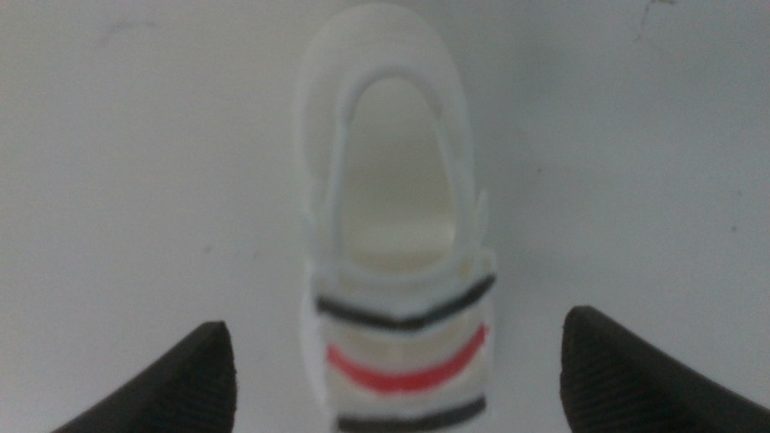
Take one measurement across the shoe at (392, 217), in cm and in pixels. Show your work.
Actual size ≈ 5.7 cm
Edges: (306, 220), (486, 214)
Apparent size = √((486 - 306)² + (220 - 214)²) = 180 px
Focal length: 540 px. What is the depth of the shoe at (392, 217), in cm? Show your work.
Distance from the camera = focal length × actual size / apparent size = 540 × 5.7 / 180 = 17.1 cm
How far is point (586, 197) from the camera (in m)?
0.175
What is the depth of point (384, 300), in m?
0.172
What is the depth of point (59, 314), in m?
0.169
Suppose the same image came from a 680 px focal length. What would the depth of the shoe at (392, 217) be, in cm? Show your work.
Distance from the camera = focal length × actual size / apparent size = 680 × 5.7 / 180 = 21.5 cm
